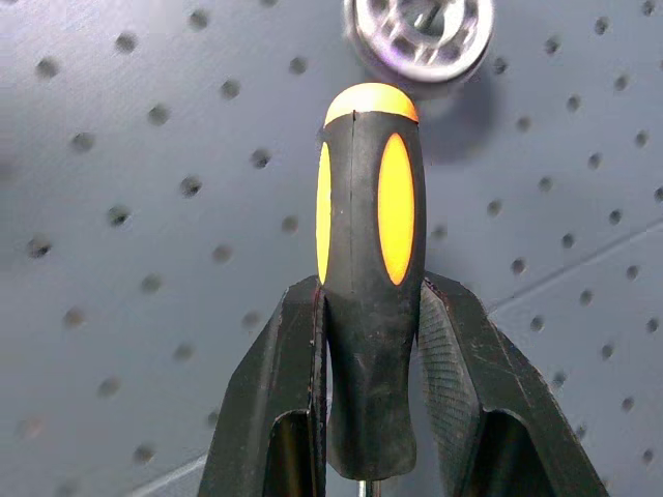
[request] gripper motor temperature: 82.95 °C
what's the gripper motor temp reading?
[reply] 82.95 °C
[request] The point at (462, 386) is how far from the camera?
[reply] 6.4 centimeters
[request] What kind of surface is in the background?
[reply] It's a grey panel surface with rows of small round holes and a visible seam.
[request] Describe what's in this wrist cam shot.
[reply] A gripper's two dark jaws are around the handle of a black and yellow-orange screwdriver, with a round metallic part behind it on a grey surface dotted with holes.
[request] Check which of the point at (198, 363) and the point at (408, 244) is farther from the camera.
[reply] the point at (198, 363)
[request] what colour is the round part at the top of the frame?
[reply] Silver, metallic
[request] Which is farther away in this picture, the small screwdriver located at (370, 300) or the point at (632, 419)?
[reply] the point at (632, 419)
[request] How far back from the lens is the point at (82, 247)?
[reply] 12.6 centimeters
